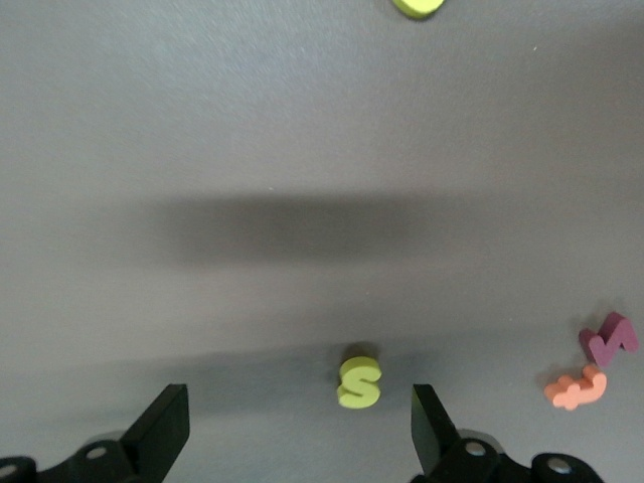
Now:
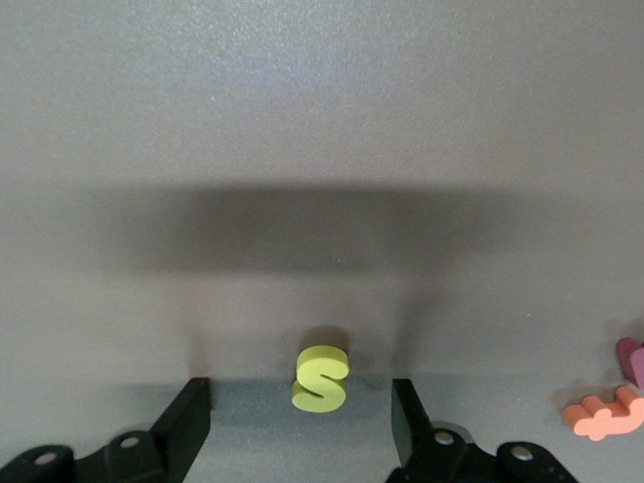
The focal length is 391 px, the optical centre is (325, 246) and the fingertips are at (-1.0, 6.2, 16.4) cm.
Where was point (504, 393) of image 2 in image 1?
[497, 379]
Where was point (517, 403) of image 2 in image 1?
[508, 386]
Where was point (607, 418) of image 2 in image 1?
[577, 391]
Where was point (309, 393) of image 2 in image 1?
[352, 394]
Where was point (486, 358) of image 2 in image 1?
[481, 354]
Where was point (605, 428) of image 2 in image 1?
[576, 399]
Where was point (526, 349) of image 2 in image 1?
[511, 344]
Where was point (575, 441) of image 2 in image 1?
[555, 412]
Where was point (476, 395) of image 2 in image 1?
[476, 383]
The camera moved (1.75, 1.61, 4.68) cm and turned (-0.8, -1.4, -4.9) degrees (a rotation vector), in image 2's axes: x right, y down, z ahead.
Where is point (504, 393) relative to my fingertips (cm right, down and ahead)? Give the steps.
In image 1: (497, 379)
Lens distortion: small
Without the rotation = (497, 379) rotated by (0.8, 1.4, 4.9) degrees = (496, 389)
Parallax in x = 496 - 504 = -8 px, too small to triangulate
Depth ≈ 15.8 cm
Right of the camera = (x - centre x) × depth / focal length = (504 - 325) × 15.8 / 391 = 7.2 cm
Down from the camera = (y - centre y) × depth / focal length = (393 - 246) × 15.8 / 391 = 5.9 cm
Offset = (right, down, depth) - fingertips = (7.2, 5.9, 15.8) - (-1.0, 6.2, 16.4) = (8.2, -0.3, -0.6) cm
Between the fingers? no
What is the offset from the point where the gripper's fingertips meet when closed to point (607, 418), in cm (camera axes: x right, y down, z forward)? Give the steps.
In image 1: (577, 391)
Lens distortion: small
Without the rotation = (577, 391) rotated by (0.8, 1.4, 4.9) degrees = (576, 409)
Parallax in x = 576 - 607 = -31 px
Pixels from centre = 576 - 325 = 251 px
Depth = (focal length × move right - pixels from centre × move ahead) / parallax = (391 × 1.75 - 251 × 4.68) / (-31) = (684.25 - 1174.68) / (-31) = -490.43 / (-31) = 15.8 cm
Right of the camera ≈ 11.6 cm
Down from the camera ≈ 7.0 cm
Offset = (right, down, depth) - fingertips = (11.6, 7.0, 15.8) - (-1.0, 6.2, 16.4) = (12.6, 0.8, -0.6) cm
Between the fingers? no
